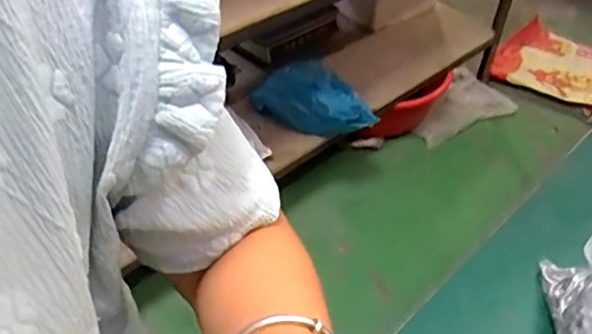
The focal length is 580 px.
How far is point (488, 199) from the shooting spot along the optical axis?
156.6 centimetres

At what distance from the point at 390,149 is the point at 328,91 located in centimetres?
43.3

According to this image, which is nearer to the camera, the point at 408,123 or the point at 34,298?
the point at 34,298

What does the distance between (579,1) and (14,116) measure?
233.4 centimetres

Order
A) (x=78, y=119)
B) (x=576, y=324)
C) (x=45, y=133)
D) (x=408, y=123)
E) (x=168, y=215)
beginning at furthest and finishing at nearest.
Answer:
(x=408, y=123)
(x=576, y=324)
(x=168, y=215)
(x=78, y=119)
(x=45, y=133)

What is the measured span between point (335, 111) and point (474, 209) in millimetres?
526

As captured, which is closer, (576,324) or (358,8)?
(576,324)

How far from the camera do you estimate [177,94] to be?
0.836ft

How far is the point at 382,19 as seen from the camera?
1.80 m

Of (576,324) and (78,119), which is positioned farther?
(576,324)

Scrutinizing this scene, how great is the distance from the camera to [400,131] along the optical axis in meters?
1.58

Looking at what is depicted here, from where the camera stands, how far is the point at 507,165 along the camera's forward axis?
1.59 m

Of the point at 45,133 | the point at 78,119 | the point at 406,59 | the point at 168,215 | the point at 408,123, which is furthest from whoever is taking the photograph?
the point at 406,59

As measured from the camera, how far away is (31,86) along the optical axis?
0.21m

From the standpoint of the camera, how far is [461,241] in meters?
1.53

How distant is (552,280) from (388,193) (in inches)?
47.48

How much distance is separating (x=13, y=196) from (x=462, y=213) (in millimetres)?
1465

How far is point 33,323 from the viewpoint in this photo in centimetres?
22.1

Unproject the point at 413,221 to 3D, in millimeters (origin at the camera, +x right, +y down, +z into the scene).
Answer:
(324, 149, 1601)

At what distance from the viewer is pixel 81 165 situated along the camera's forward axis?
0.25 metres

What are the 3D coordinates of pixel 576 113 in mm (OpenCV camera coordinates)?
(834, -158, 1728)

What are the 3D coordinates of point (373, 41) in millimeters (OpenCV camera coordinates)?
(239, -385, 1782)
